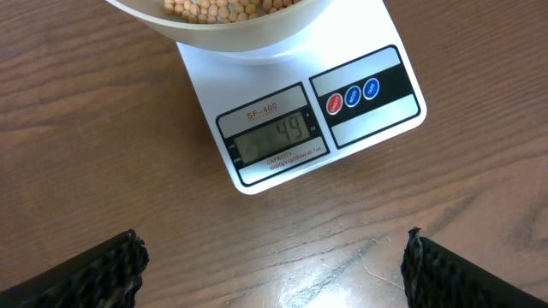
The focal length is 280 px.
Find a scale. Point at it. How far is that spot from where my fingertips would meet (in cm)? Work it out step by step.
Where the fingertips would meet: at (273, 252), depth ≈ 9.5 cm
Scale: at (309, 97), depth ≈ 19.8 cm
Ahead = object depth - fingertip depth = 19.8 - 9.5 = 10.3 cm
Right of the fingertips ≈ 2.5 cm
Down from the fingertips ≈ -7.4 cm
Straight-line distance = √(ahead² + right² + down²) = √(10.3² + 2.5² + (-7.4)²) = 12.9 cm
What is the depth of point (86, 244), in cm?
21.5
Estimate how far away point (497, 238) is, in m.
0.21
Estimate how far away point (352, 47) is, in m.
0.20
